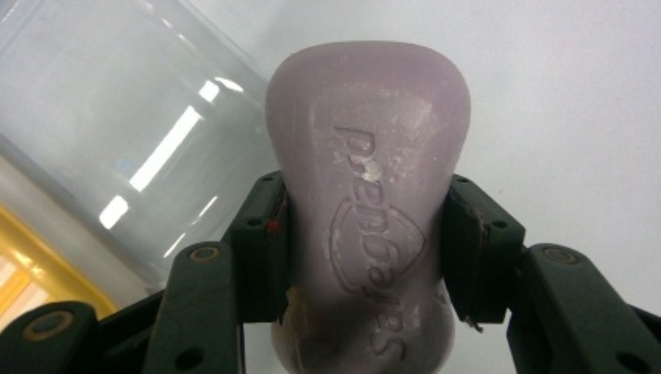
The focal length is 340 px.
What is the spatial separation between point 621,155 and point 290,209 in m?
0.15

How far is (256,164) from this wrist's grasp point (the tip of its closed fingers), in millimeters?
56

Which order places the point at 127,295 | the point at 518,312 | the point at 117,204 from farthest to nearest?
the point at 117,204 → the point at 127,295 → the point at 518,312

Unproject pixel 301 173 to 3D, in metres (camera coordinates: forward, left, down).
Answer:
(0.079, 0.007, -0.003)

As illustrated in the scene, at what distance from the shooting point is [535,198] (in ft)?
0.48

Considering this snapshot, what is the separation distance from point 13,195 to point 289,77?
0.13 meters

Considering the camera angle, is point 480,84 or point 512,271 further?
point 480,84

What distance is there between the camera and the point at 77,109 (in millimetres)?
144

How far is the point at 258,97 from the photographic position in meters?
0.14

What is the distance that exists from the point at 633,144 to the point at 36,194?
0.25 meters

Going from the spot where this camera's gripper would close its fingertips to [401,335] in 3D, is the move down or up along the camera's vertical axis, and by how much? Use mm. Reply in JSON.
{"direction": "down", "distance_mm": 27}

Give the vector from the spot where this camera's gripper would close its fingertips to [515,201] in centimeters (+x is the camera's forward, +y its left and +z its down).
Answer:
(3.4, -7.1, -0.1)

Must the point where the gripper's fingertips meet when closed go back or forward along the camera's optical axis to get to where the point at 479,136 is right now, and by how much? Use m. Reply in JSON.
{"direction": "forward", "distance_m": 0.031}

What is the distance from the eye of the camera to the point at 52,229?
12.7 cm

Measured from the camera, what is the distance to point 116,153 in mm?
145

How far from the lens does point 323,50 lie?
81mm

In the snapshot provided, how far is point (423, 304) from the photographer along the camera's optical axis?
0.08m

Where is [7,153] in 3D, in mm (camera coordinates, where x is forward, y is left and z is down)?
(144, 138, -14)

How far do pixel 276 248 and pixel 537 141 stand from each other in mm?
127

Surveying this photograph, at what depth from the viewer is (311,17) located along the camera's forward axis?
5.56 inches

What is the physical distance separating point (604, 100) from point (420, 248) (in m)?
0.13

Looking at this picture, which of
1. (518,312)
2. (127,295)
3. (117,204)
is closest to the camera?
(518,312)

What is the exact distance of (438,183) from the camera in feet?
0.27

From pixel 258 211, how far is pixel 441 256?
48mm

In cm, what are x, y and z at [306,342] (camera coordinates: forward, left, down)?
(8.2, 0.6, 3.8)

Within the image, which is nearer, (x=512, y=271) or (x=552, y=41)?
(x=512, y=271)

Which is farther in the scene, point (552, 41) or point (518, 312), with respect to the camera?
point (552, 41)
